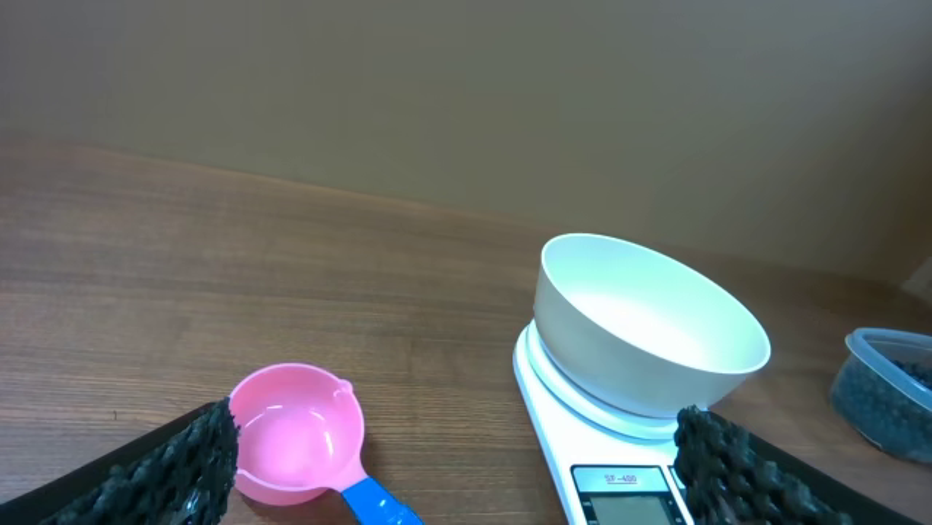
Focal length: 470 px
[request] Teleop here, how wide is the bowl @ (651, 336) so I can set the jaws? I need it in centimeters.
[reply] 13.4
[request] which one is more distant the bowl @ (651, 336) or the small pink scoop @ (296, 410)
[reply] bowl
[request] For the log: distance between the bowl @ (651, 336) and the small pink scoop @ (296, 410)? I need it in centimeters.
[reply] 28.4
